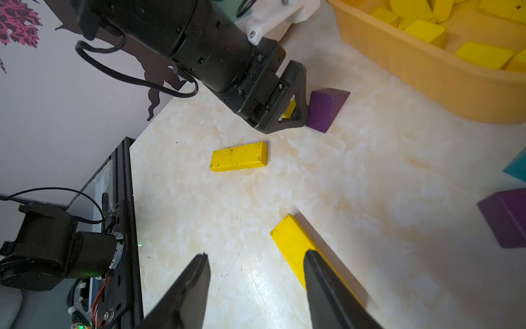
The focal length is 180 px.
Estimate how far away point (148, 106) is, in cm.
52.1
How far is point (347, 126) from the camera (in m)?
0.212
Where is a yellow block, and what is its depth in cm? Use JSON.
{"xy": [243, 156], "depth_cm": 25.5}
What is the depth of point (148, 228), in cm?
32.4
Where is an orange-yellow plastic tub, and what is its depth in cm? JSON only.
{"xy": [463, 87], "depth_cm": 13.3}
